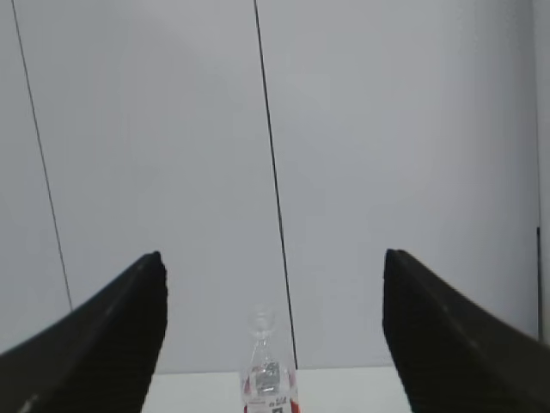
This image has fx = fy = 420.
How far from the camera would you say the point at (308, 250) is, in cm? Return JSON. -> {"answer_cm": 69.0}
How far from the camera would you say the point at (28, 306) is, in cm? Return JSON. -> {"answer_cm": 79.2}
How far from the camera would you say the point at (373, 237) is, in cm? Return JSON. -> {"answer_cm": 67.2}
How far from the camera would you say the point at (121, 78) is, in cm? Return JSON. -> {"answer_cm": 67.3}
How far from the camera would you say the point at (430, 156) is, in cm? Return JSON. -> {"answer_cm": 63.6}
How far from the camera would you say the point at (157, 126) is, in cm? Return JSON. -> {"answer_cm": 68.1}
